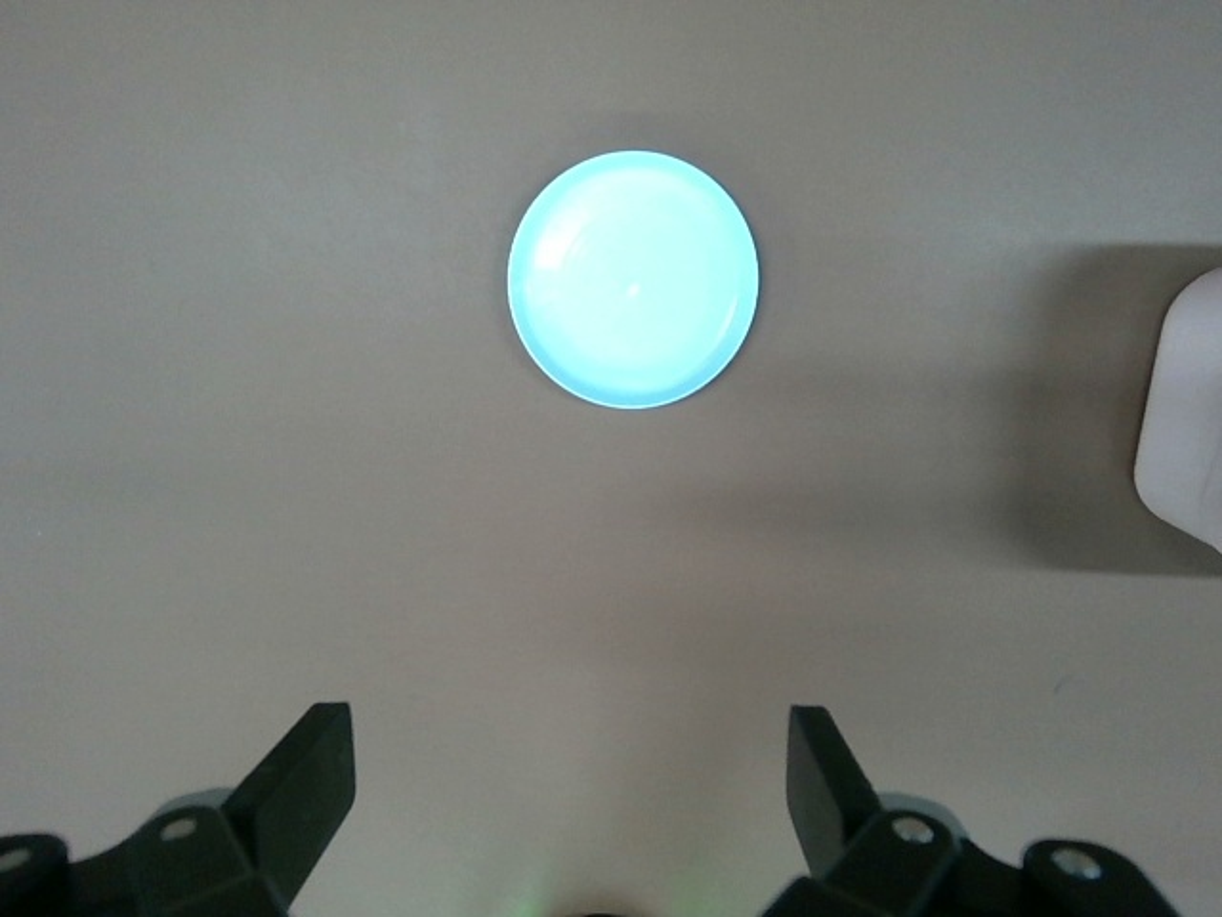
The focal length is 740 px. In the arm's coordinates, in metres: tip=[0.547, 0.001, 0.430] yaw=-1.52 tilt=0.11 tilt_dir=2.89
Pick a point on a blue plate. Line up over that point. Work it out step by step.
Blue plate: at (634, 266)
Spot straight below the gripper: (621, 440)
Error right in the picture ≈ 0.012 m
Error up in the picture ≈ 0.133 m
Picture right, in the arm's axes = (cos(yaw), sin(yaw)) = (cos(-1.52), sin(-1.52)) = (0.051, -0.999)
Picture up, in the arm's axes = (-sin(yaw), cos(yaw)) = (0.999, 0.051)
Move = error right · picture right + error up · picture up = 0.012 · (0.051, -0.999) + 0.133 · (0.999, 0.051) = (0.133, -0.005) m
New position = tip + move = (0.547, 0.001) + (0.133, -0.005) = (0.680, -0.004) m
Length of the move = √(0.133² + (-0.005)²) = 0.133 m
Lined up to begin with (within 0.02 m)? 0.133 ≥ 0.02, so no
